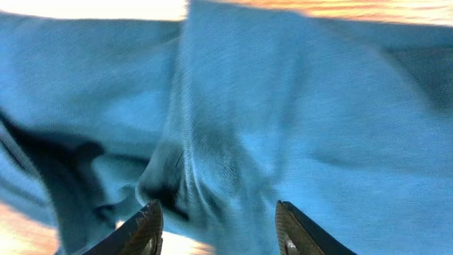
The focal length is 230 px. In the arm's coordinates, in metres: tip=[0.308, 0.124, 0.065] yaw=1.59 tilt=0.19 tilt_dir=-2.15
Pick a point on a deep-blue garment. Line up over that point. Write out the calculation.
Deep-blue garment: at (236, 109)
Where the gripper would land: (241, 143)
Error right in the image ≈ -0.004 m
Error up in the image ≈ 0.024 m
Image right, in the arm's axes = (cos(yaw), sin(yaw)) = (cos(1.59), sin(1.59)) = (-0.019, 1.000)
Image up, in the arm's axes = (-sin(yaw), cos(yaw)) = (-1.000, -0.019)
Move = error right × image right + error up × image up = -0.004 × (-0.019, 1.000) + 0.024 × (-1.000, -0.019) = (-0.024, -0.004) m
New position = tip + move = (0.308, 0.124) + (-0.024, -0.004) = (0.284, 0.120) m
Length of the move = √((-0.024)² + (-0.004)²) = 0.024 m
Lined up before the move (within 0.02 m)? 0.024 ≥ 0.02, so no
